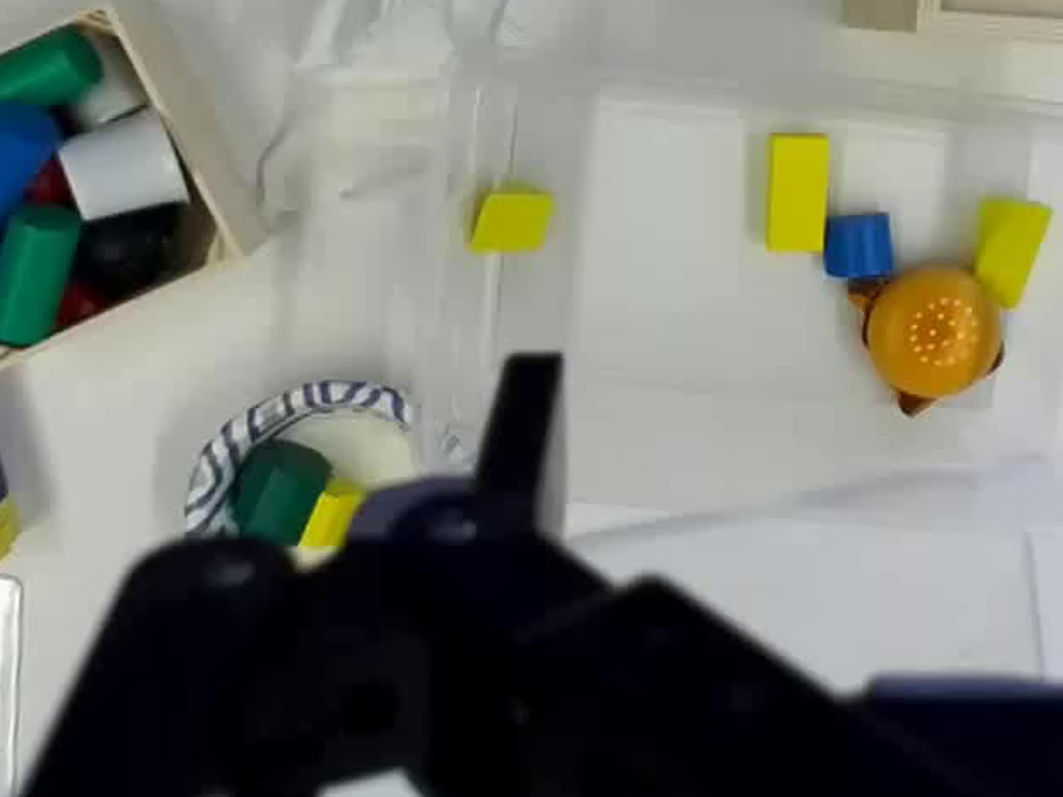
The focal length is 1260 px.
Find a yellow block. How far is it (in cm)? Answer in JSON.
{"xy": [797, 147], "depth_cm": 62.9}
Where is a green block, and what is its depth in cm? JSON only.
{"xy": [284, 477], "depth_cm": 62.0}
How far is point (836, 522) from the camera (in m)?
0.702
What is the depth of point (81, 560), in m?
0.668
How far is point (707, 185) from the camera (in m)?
0.654
